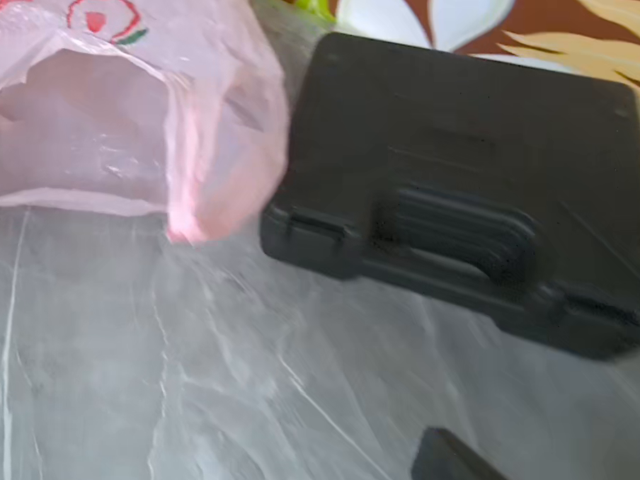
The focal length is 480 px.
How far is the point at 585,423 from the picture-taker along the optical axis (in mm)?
356

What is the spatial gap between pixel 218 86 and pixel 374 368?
20.4 cm

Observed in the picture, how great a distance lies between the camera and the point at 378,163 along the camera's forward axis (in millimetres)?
346

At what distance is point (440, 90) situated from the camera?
0.386 m

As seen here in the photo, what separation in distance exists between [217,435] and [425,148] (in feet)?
0.739

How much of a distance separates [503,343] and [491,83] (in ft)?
0.572

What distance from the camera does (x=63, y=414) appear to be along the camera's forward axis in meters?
0.293

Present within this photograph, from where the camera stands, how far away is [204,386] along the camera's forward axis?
1.048ft

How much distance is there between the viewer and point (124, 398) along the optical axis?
305 mm

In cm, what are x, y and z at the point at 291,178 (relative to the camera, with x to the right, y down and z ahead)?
(-2.2, -3.9, 33.1)

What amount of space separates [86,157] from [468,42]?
1.211ft

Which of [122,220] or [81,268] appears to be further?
[122,220]

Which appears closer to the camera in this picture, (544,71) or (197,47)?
(197,47)

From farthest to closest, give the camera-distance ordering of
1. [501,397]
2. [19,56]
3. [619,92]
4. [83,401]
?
[619,92] > [501,397] > [83,401] > [19,56]

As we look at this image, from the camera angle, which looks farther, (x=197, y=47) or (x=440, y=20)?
(x=440, y=20)

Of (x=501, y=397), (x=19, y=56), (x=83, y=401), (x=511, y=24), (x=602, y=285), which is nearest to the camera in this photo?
(x=19, y=56)

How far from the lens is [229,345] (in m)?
0.335

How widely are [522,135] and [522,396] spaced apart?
15.8 cm

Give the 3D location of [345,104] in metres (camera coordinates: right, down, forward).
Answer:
(0.016, -0.095, 0.369)

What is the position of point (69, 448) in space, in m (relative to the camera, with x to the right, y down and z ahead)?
(-0.158, 0.125, 0.286)

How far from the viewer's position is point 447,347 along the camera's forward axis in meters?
0.363

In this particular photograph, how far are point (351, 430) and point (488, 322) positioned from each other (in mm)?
120

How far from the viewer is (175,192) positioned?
19.3 centimetres
